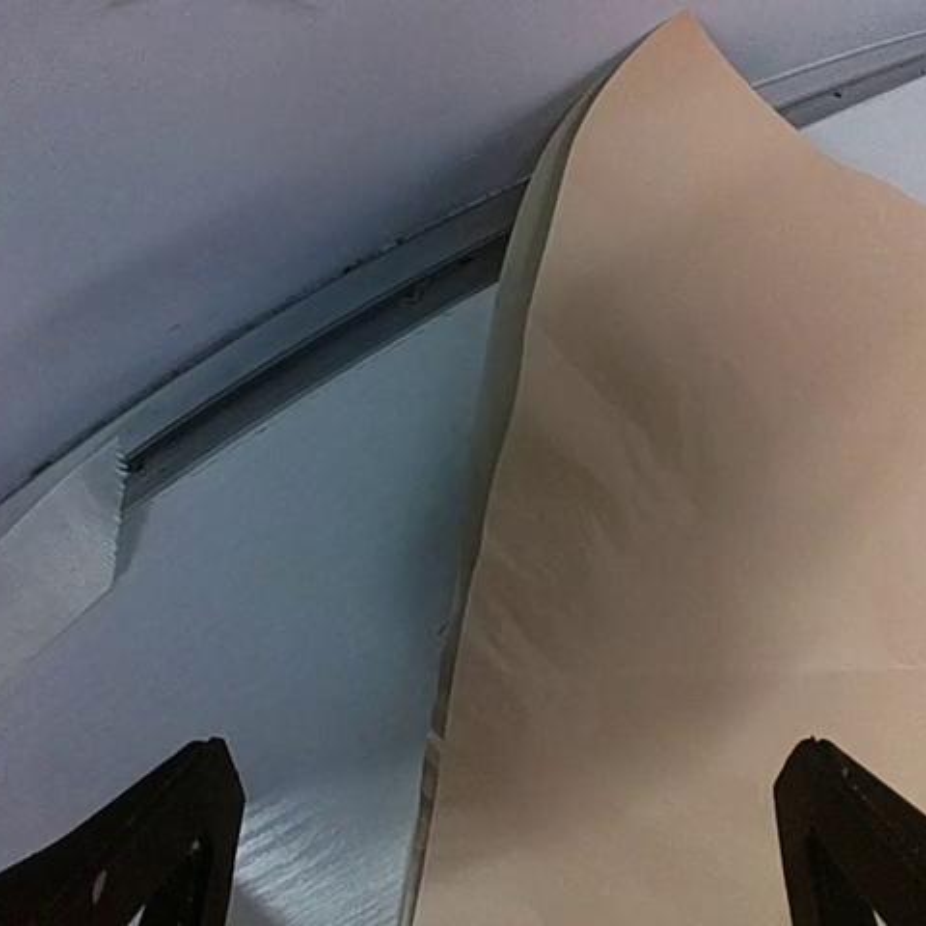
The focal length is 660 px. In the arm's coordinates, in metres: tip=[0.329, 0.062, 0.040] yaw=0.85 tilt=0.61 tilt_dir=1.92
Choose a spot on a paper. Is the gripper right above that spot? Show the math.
Paper: at (822, 483)
Going straight down, the gripper lands at: (453, 703)
Offset right in the image ≈ 0.102 m
Offset up in the image ≈ 0.049 m
Image right, in the arm's axes = (cos(yaw), sin(yaw)) = (cos(0.85), sin(0.85)) = (0.660, 0.751)
Image up, in the arm's axes = (-sin(yaw), cos(yaw)) = (-0.751, 0.660)
Move = offset right × image right + offset up × image up = 0.102 × (0.660, 0.751) + 0.049 × (-0.751, 0.660) = (0.031, 0.109) m
Target = tip + move = (0.329, 0.062) + (0.031, 0.109) = (0.360, 0.171) m
Length of the move = √(0.031² + 0.109²) = 0.113 m
Lined up (within 0.02 m)? 0.113 ≥ 0.02, so no
